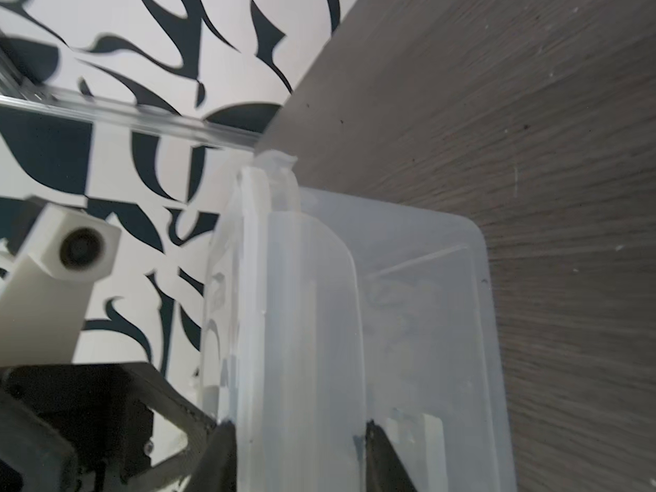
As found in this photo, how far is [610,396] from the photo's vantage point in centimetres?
11.2

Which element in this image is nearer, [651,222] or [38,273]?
[651,222]

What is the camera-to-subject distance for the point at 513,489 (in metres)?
0.14

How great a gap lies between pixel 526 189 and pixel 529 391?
7.2 cm

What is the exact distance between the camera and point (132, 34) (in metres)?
0.44

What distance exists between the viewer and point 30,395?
5.87 inches

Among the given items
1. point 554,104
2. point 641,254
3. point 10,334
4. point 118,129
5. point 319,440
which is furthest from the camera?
point 118,129

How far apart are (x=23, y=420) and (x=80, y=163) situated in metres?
0.65

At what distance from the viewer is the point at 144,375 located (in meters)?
0.18

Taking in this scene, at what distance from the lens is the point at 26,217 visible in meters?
0.17

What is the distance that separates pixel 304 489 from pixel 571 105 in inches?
5.69

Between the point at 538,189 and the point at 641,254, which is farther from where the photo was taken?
the point at 538,189

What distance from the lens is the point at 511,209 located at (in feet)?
0.49

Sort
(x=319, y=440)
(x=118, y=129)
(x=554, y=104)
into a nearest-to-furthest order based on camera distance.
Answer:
(x=319, y=440), (x=554, y=104), (x=118, y=129)

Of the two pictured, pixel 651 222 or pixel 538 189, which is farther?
pixel 538 189

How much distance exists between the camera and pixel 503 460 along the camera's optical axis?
0.14m

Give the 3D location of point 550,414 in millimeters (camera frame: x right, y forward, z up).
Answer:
(78, 129, -55)

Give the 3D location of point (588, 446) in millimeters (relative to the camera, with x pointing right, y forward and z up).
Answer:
(83, 117, -59)

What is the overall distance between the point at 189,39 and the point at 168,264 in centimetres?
38.1

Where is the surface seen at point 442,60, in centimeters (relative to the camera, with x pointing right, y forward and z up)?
(6.3, 19.8, 9.6)

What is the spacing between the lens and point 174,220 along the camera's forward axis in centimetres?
67.6

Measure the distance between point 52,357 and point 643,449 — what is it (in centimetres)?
23.4

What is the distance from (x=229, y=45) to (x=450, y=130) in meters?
0.38
